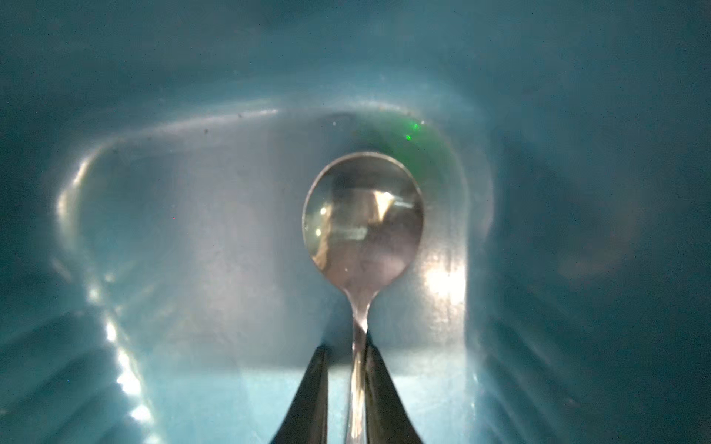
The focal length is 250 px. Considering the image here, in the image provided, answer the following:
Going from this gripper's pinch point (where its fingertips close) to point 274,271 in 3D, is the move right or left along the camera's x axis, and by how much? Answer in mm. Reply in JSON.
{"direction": "left", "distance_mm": 25}

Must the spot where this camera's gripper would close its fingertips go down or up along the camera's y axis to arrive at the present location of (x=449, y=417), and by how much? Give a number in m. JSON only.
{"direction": "down", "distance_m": 0.025}

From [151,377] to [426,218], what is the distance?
0.396 feet

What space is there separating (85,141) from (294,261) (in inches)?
2.65

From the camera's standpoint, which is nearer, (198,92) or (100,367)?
(198,92)

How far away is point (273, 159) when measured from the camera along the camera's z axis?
0.245 ft

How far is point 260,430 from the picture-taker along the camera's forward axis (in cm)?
10.6

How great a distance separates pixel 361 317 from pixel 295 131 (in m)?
0.063

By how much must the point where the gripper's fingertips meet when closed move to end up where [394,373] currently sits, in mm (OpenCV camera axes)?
(18, 5, 3)

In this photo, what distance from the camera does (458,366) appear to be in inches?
3.71

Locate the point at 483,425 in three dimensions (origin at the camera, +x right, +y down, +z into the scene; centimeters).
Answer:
(5.1, 7.3, 9.4)

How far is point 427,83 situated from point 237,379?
117mm

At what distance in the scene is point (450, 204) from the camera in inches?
3.12

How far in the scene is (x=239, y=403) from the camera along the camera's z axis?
0.102m

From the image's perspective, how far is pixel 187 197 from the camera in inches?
3.05

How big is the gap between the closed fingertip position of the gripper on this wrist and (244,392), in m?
0.044

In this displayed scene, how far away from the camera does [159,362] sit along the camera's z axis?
0.097m

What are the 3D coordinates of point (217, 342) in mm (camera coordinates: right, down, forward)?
(-50, 44, 94)

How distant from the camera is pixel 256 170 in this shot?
2.98 inches

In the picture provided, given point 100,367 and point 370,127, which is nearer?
point 370,127

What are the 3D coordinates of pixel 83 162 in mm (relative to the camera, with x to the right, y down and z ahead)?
(-78, -15, 73)

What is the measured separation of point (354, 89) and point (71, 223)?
96 mm

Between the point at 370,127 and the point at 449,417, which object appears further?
the point at 449,417

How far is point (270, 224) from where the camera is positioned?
8.1cm

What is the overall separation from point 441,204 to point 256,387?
0.317 feet
